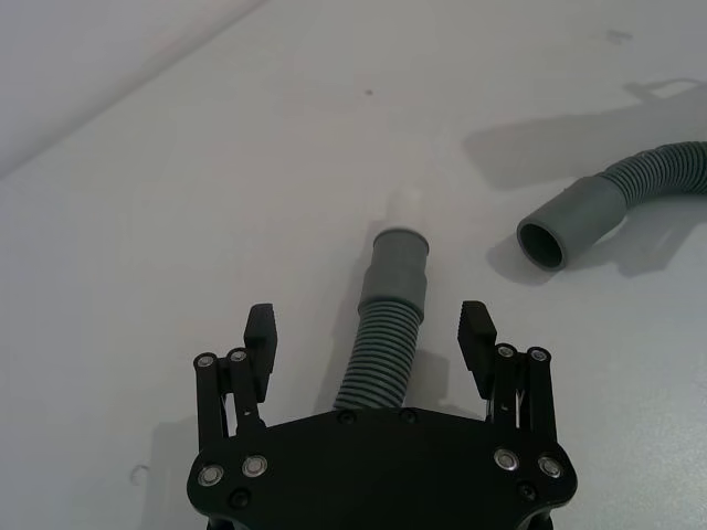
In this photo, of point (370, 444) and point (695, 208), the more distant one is point (695, 208).
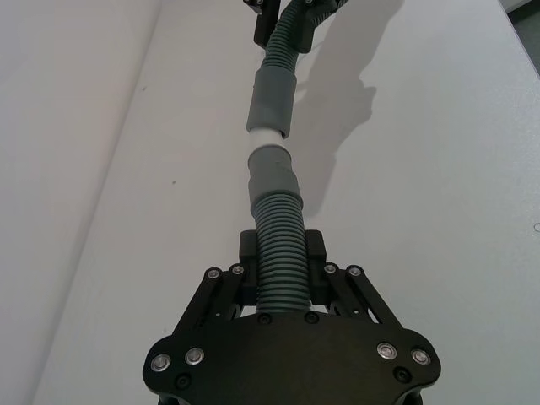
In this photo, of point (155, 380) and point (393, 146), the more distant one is point (393, 146).
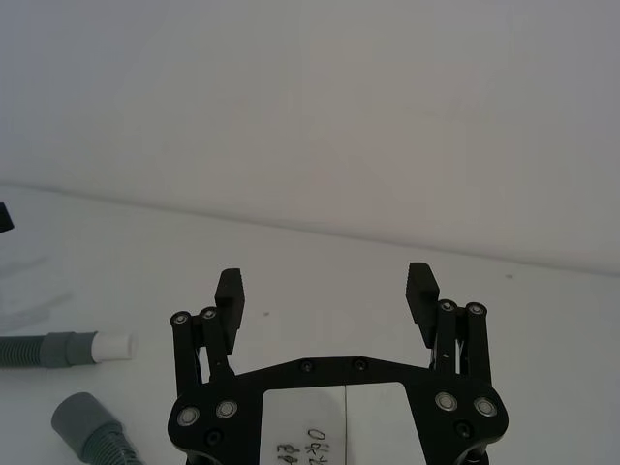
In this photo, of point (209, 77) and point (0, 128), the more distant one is point (0, 128).
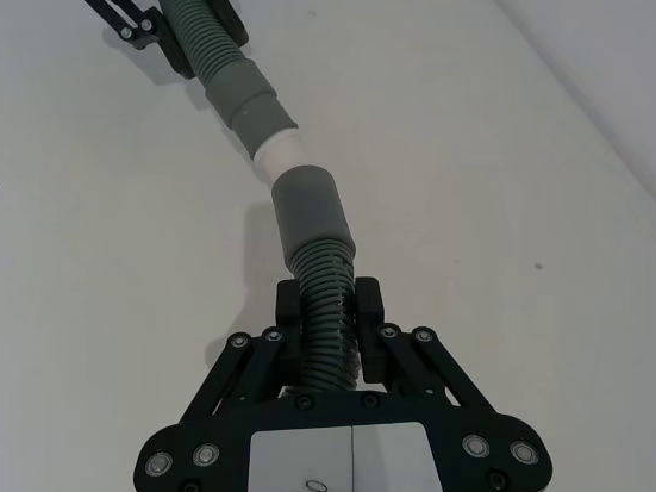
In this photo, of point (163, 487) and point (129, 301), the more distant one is point (129, 301).
